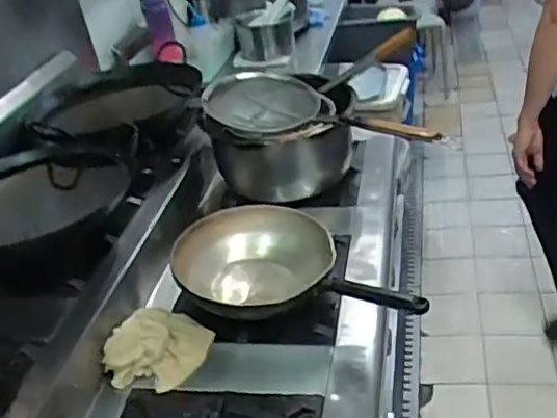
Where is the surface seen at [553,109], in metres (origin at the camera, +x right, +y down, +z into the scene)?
(0.777, -0.281, 1.732)

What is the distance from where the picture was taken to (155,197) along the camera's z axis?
1.334 meters

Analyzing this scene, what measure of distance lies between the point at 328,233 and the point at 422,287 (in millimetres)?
1433

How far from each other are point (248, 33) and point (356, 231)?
3.311 ft

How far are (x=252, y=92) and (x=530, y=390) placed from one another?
4.488 ft

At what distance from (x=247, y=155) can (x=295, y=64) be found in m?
1.016

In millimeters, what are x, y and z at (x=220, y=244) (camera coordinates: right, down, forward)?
(-113, 71, 1246)

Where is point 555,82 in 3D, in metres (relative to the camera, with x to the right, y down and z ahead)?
(0.828, -0.378, 1.833)

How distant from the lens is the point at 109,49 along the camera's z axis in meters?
2.067

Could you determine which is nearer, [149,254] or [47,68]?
[149,254]

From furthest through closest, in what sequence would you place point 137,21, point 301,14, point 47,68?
1. point 301,14
2. point 137,21
3. point 47,68

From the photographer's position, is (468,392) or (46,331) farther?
(468,392)

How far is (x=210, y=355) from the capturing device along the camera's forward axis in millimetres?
1079

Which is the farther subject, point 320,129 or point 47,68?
point 47,68

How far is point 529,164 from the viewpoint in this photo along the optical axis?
1709 millimetres

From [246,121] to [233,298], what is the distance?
44.1 centimetres

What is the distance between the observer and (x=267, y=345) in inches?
42.06

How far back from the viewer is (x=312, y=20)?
243.3cm

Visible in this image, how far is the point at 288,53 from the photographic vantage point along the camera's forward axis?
2306 mm

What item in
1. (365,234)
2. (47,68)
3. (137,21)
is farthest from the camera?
(137,21)

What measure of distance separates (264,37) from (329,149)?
2.662 feet

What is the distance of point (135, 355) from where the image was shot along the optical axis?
1.054 metres

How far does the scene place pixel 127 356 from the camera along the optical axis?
1054 millimetres
